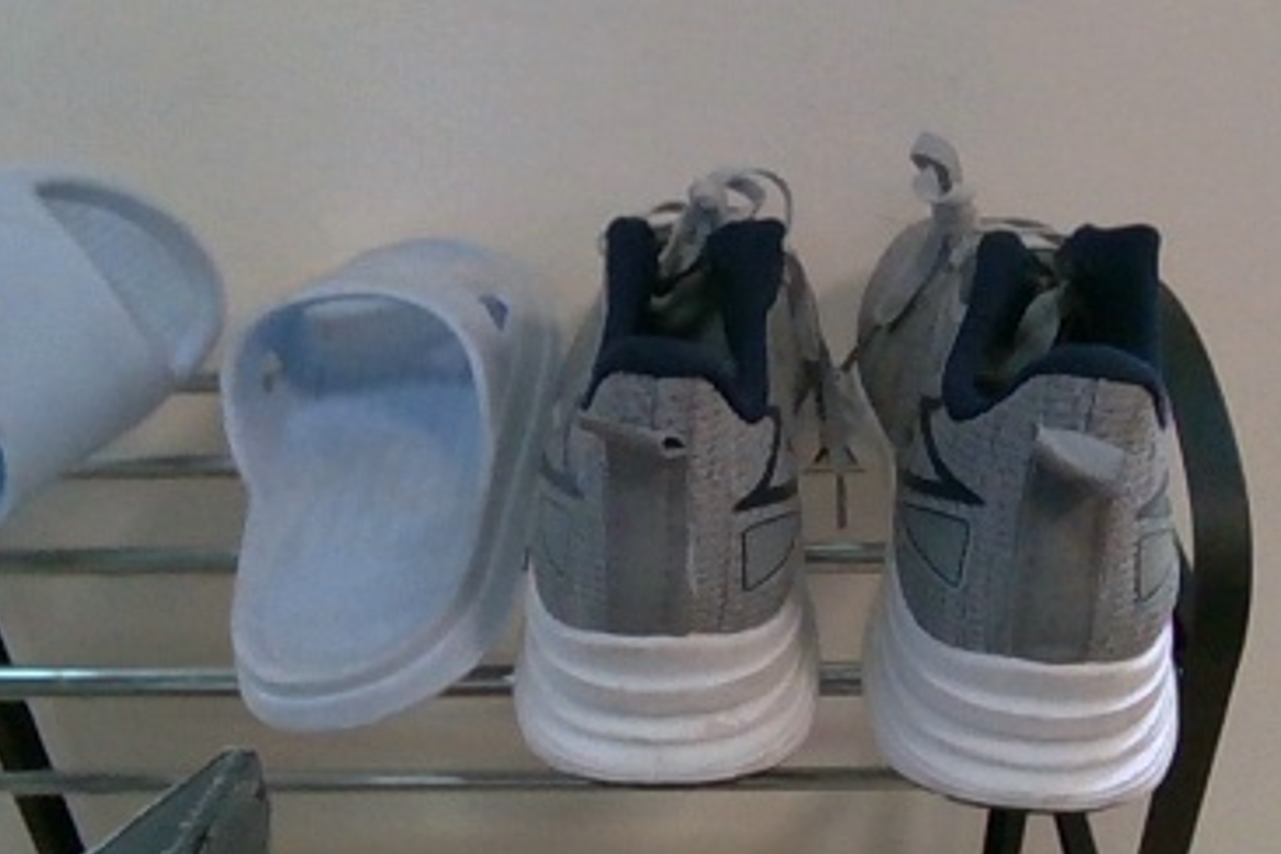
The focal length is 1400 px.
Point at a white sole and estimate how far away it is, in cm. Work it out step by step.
Position in the image: (1002, 733)
Opposite edges: (867, 669), (1174, 740)
Apparent size = √((1174 − 867)² + (740 − 669)²) = 315 px
True size ≈ 7.9 cm
Distance from the camera = focal length × true size ÷ apparent size = 1400 × 7.9 ÷ 315 = 35.1 cm
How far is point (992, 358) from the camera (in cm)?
32.1
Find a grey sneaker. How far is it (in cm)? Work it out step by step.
Position in the image: (1009, 365)
Opposite edges: (1009, 226), (1027, 807)
Apparent size = √((1027 − 1009)² + (807 − 226)²) = 581 px
True size ≈ 14.4 cm
Distance from the camera = focal length × true size ÷ apparent size = 1400 × 14.4 ÷ 581 = 34.7 cm
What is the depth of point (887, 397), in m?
0.36
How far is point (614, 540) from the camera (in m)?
0.33
